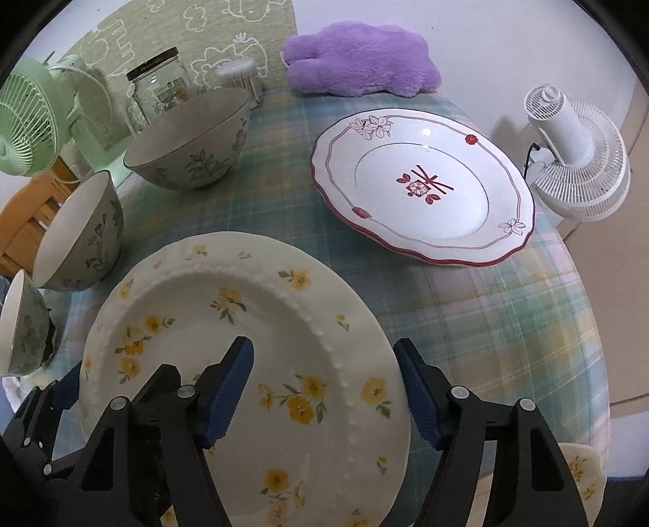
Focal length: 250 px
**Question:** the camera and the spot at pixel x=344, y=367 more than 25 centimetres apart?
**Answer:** no

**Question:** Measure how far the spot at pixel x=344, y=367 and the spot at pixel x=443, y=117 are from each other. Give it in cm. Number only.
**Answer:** 23.9

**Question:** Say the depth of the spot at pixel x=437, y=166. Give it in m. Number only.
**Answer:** 0.189

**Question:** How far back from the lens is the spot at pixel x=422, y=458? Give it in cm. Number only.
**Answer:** 10.1

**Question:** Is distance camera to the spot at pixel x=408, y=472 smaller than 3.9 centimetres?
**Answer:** no

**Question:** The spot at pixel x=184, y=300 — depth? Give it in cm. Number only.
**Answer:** 13.4

